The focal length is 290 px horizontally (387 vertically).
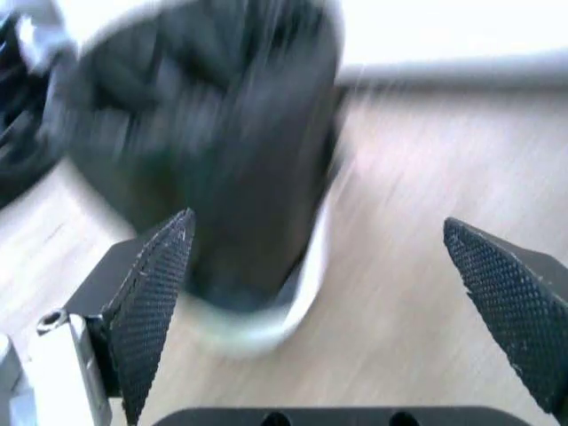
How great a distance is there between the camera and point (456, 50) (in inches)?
22.46

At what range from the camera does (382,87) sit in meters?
0.652

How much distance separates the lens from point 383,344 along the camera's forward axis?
0.375m

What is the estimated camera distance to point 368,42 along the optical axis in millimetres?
607

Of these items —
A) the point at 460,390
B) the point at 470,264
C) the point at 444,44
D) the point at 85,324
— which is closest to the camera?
the point at 85,324

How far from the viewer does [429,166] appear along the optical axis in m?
0.540

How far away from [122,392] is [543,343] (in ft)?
0.365

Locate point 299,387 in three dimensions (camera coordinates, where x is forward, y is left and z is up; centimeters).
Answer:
(36.0, -2.6, -16.4)

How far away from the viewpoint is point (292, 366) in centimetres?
37.6

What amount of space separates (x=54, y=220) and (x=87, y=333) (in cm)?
69.1

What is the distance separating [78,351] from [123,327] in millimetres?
11

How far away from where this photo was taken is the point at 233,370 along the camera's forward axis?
38.3 centimetres

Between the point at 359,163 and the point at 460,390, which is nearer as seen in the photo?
the point at 460,390

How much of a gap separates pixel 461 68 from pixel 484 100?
75 millimetres

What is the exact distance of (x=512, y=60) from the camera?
556 mm

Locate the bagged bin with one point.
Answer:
(223, 151)

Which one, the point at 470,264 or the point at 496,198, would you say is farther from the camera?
the point at 496,198

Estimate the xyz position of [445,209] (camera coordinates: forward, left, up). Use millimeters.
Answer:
(481, -280, 5)
